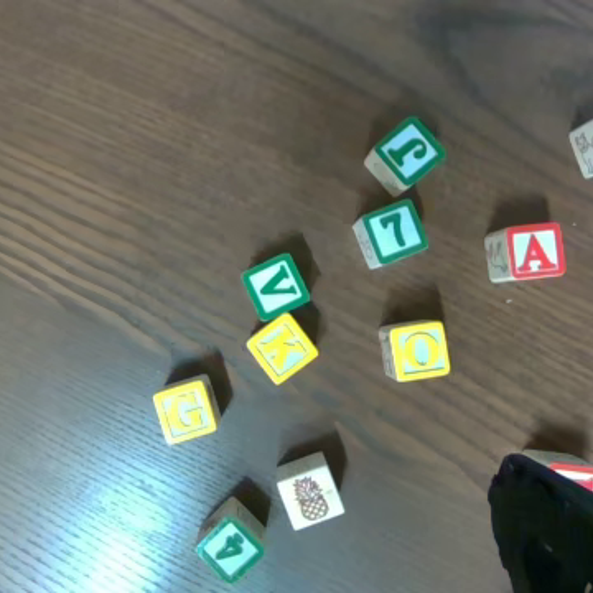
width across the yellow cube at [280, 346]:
2.9 cm
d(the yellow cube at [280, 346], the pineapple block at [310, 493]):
8.3 cm
